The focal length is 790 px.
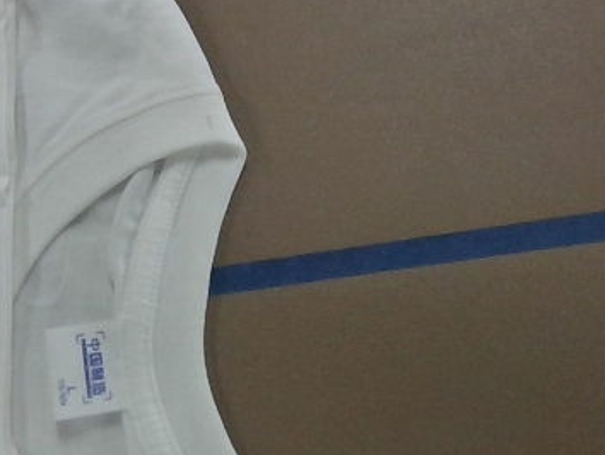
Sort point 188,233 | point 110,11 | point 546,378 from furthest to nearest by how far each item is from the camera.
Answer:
point 110,11
point 188,233
point 546,378

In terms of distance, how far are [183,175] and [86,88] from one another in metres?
0.06

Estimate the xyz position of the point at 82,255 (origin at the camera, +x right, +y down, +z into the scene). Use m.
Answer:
(-0.081, 0.010, 0.288)

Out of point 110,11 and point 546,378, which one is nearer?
point 546,378

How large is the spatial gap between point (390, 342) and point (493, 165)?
0.07 m

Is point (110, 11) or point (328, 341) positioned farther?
point (110, 11)

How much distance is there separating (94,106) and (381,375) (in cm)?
14.7

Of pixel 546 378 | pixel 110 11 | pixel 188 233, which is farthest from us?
pixel 110 11

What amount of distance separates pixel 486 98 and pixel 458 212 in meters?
0.04

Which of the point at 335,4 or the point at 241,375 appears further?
the point at 335,4

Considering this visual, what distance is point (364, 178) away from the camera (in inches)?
11.09

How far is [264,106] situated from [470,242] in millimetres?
90

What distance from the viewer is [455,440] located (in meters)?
0.26

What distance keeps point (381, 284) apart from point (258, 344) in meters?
0.05

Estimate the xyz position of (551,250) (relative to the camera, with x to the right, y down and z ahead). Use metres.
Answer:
(0.083, 0.008, 0.268)

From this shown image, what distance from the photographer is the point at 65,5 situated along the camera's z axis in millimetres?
311

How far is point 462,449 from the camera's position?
0.26m

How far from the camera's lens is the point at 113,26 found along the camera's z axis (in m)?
0.30

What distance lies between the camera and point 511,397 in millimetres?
262

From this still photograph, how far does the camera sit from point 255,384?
0.27 meters

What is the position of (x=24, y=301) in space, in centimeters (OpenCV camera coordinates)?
(-10.2, 2.7, 28.8)

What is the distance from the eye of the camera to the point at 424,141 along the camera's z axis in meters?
0.28

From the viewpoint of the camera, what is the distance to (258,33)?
298mm
